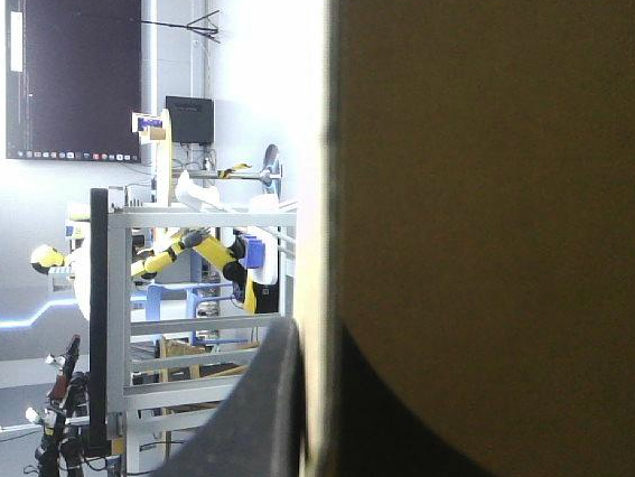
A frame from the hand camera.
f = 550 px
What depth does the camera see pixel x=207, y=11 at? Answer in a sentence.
Its depth is about 20.5 ft.
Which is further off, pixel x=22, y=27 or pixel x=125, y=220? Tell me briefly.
Pixel x=22, y=27, by depth.
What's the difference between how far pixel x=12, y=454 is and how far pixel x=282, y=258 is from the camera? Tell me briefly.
Approximately 7.6 ft.
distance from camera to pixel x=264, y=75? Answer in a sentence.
The depth is 14.3 ft.
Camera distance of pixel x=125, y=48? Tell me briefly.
Looks like 19.9 ft.
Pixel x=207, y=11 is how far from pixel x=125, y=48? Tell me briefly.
Estimated: 3.3 ft.
